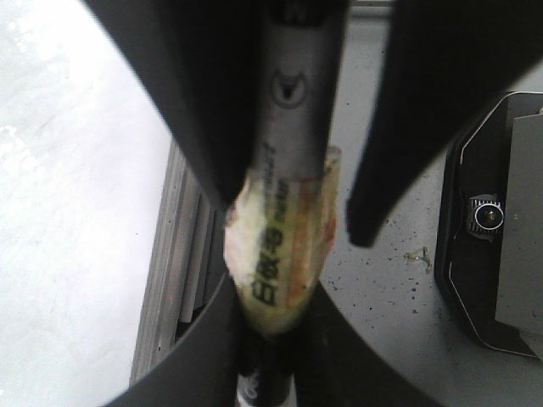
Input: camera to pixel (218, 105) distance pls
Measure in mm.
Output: The depth is 69 mm.
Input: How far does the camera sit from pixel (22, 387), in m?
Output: I'd say 0.194 m.
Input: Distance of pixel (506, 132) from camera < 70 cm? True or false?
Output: false
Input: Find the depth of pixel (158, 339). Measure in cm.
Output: Around 22.8 cm.
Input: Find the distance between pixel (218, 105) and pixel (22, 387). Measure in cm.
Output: Roughly 19.5 cm in a straight line.
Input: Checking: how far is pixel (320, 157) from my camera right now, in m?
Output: The depth is 0.079 m.
